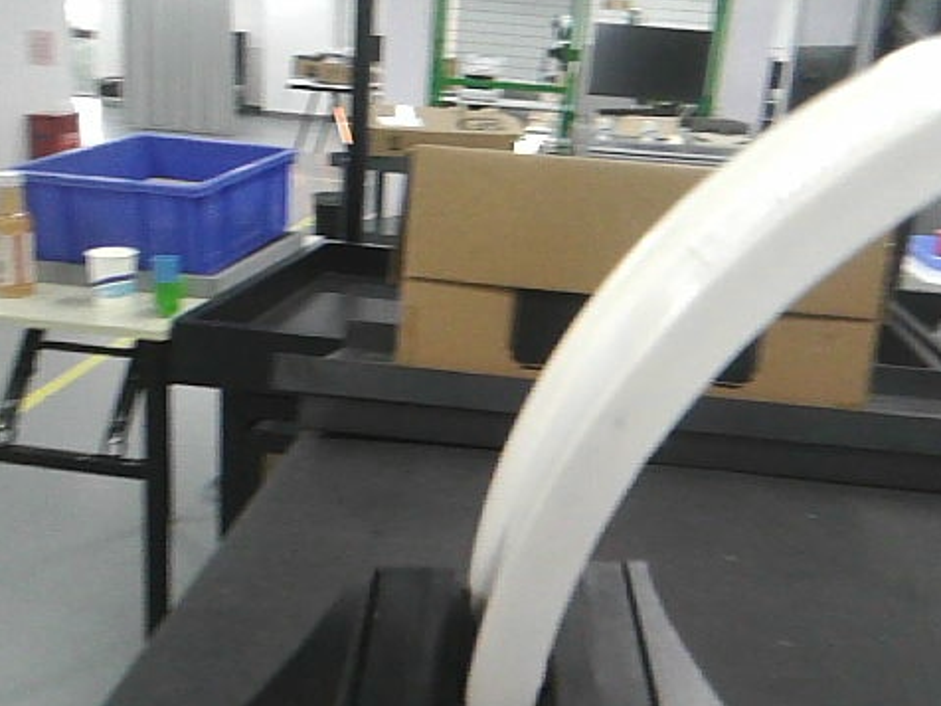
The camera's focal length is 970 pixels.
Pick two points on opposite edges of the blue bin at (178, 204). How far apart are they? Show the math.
Real span: about 47.2 cm
Edge pixels: (24, 190), (288, 215)
Span in the image = sqrt((288 - 24)^2 + (215 - 190)^2) = 265 px
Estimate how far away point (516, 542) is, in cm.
8.1
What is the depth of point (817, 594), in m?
0.77
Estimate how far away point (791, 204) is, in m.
0.08
